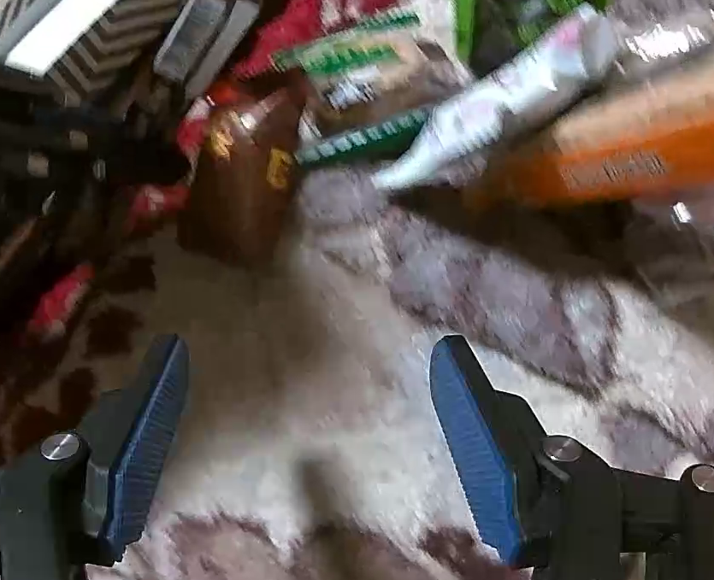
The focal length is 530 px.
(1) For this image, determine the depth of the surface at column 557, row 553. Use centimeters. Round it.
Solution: 6 centimeters
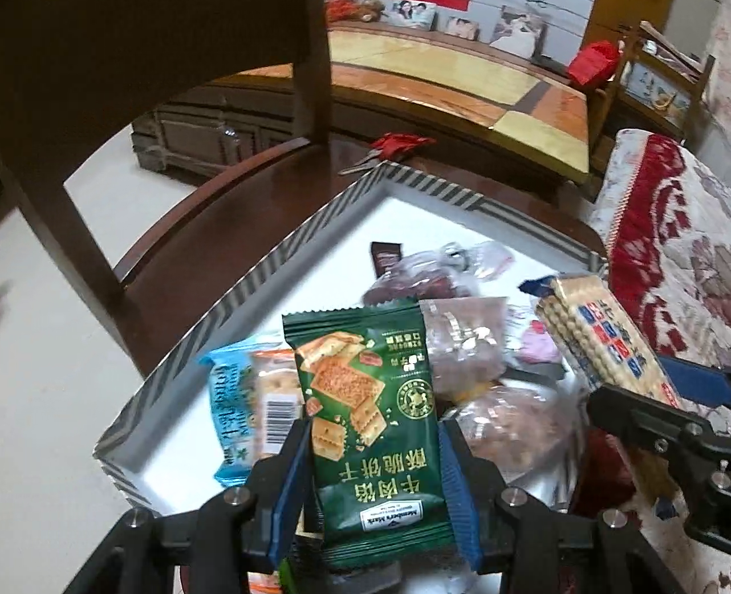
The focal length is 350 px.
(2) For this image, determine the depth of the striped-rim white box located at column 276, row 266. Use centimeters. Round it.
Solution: 23 centimeters
